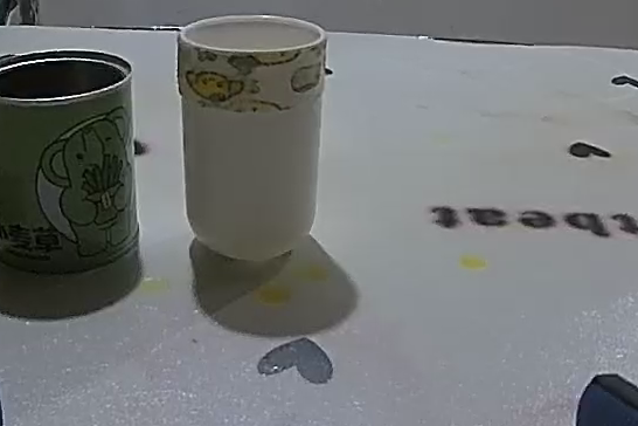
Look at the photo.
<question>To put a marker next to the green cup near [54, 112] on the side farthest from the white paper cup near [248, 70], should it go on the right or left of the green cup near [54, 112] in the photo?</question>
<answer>Left</answer>
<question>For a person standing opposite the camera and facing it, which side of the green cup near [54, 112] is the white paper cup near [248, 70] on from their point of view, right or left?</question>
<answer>Left</answer>
